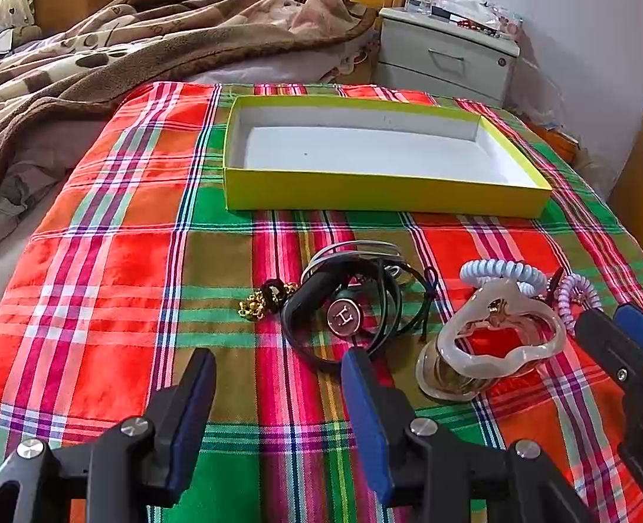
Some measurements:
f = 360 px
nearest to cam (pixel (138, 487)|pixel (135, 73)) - Pixel (138, 487)
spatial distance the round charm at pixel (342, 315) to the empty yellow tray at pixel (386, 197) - 108mm
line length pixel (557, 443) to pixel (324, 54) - 840mm
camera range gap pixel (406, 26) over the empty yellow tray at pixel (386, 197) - 573mm
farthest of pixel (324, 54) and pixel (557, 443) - Pixel (324, 54)
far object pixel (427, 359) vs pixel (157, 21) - Pixel (157, 21)
